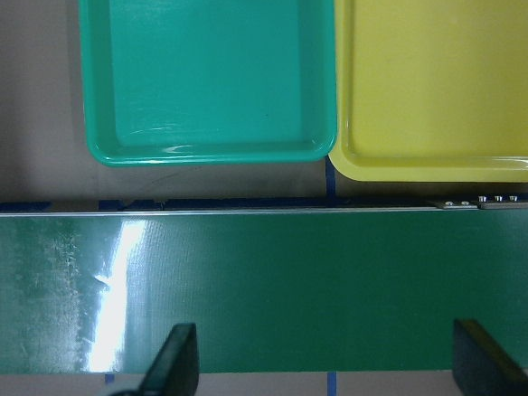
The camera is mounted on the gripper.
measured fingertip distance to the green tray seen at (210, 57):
34.0 cm
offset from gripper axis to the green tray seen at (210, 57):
left by 9.6 cm / up by 15.1 cm
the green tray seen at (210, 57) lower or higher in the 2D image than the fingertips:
higher
